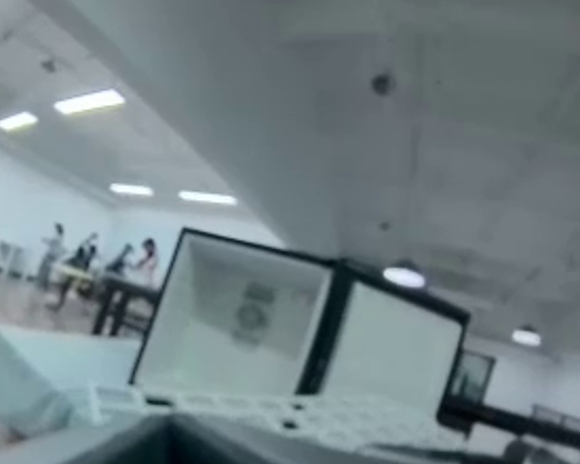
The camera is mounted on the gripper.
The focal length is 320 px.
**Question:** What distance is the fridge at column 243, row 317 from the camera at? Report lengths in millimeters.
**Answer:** Around 902 mm.

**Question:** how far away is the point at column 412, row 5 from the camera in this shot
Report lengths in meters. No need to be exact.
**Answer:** Around 2.13 m.

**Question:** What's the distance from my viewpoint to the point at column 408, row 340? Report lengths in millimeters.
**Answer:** Around 705 mm.

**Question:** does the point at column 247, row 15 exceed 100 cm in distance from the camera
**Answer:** Yep.

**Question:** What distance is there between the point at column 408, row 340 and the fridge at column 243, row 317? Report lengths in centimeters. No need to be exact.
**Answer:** Around 44 cm.

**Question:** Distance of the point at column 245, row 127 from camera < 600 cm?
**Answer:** Yep.

